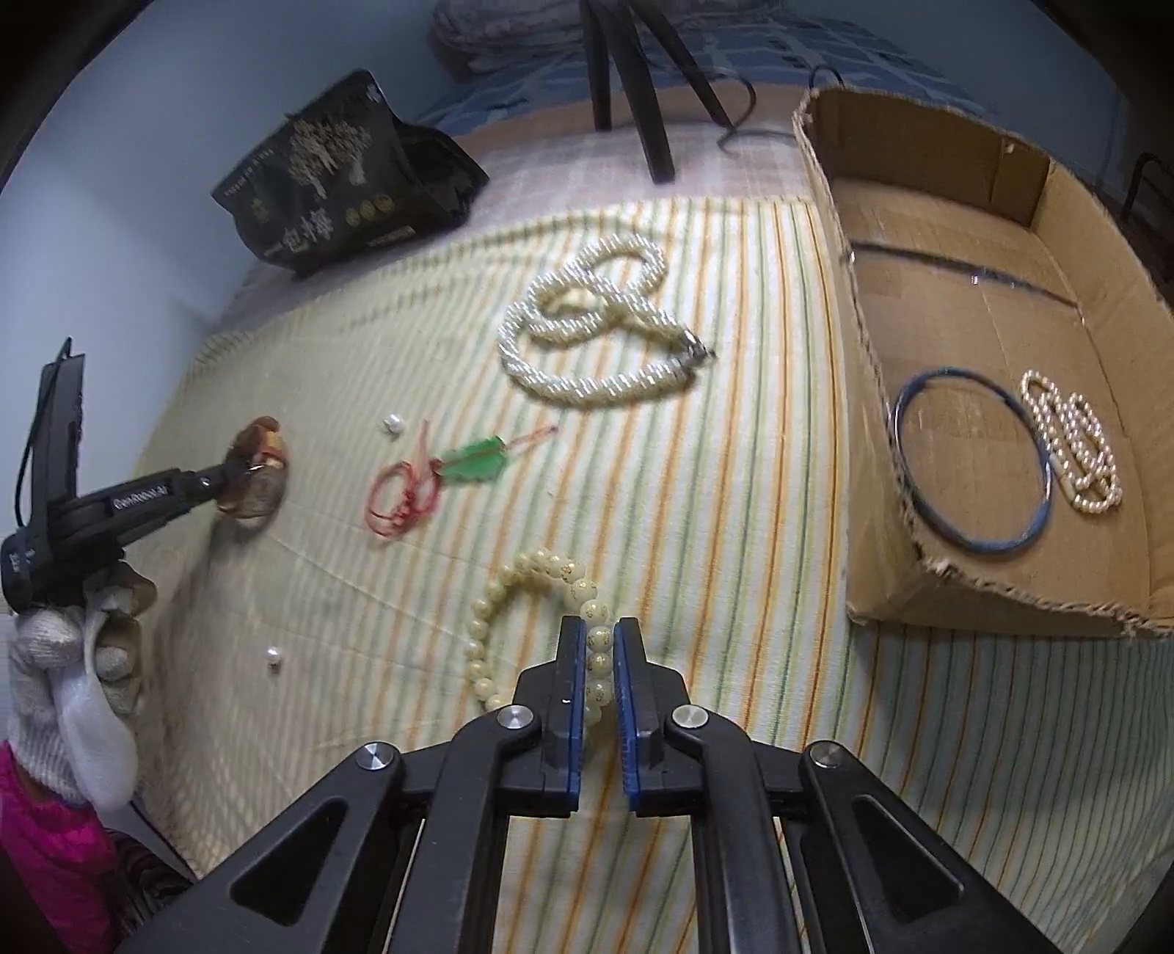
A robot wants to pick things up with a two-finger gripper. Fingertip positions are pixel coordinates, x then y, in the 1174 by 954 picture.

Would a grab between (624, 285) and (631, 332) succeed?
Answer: No

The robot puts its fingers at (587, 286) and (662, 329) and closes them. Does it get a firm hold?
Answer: No

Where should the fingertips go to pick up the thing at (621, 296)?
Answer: [[601, 329], [652, 288]]

